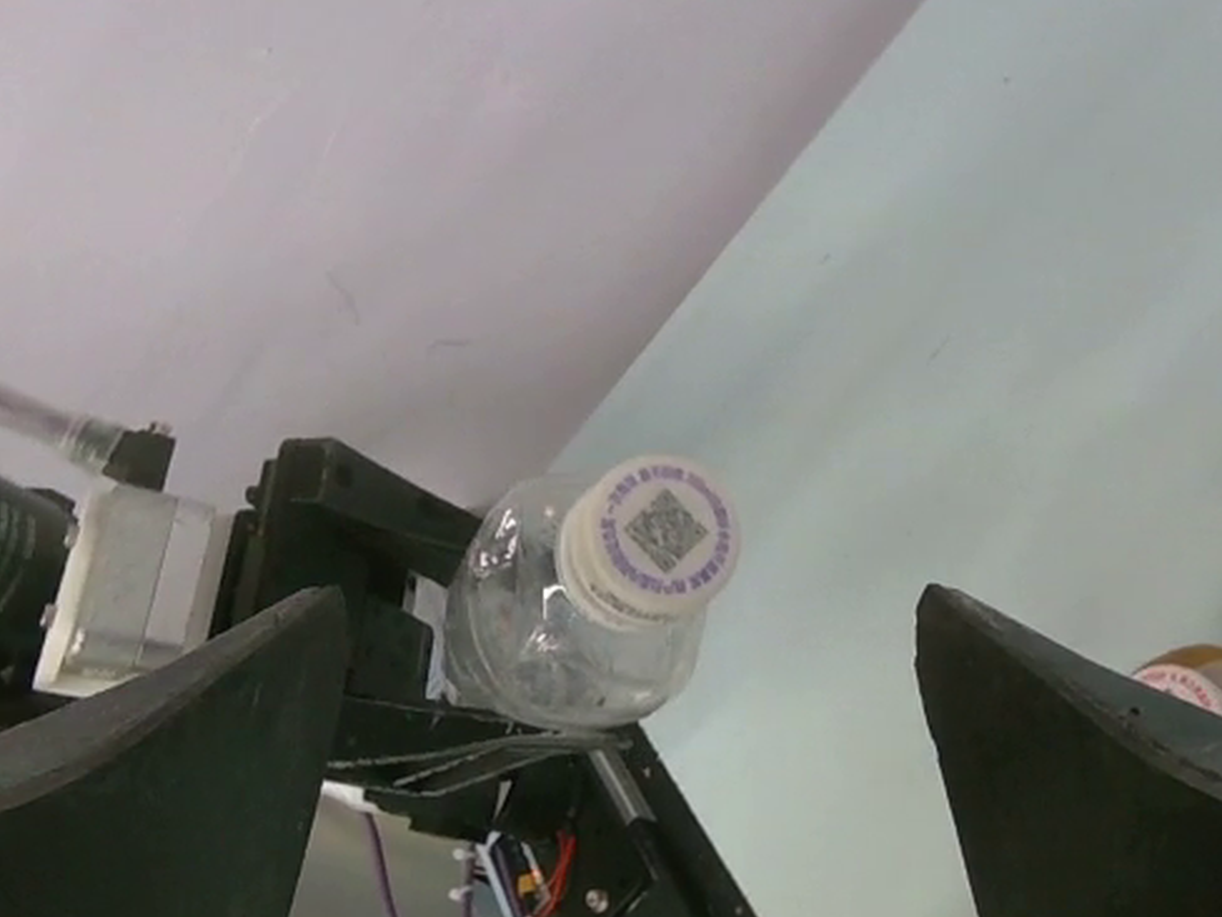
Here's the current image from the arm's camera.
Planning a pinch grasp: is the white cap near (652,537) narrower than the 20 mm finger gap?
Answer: no
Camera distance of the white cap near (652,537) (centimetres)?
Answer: 17.4 cm
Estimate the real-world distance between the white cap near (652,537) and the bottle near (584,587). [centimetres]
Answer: 1.6 cm
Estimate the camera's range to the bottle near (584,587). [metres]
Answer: 0.179 m
